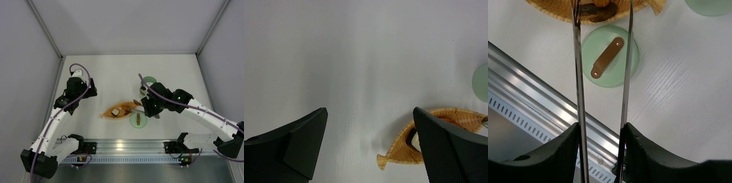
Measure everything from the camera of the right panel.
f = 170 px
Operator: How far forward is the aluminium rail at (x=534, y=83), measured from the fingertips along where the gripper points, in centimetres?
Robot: 17.4 centimetres
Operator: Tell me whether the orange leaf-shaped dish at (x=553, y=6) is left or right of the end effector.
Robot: left
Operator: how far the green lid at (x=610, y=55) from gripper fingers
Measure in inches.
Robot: 6.1 inches
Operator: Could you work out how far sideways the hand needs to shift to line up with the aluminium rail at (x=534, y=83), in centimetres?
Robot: left: 14.8 centimetres
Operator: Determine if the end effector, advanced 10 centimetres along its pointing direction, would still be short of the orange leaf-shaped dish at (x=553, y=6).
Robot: yes
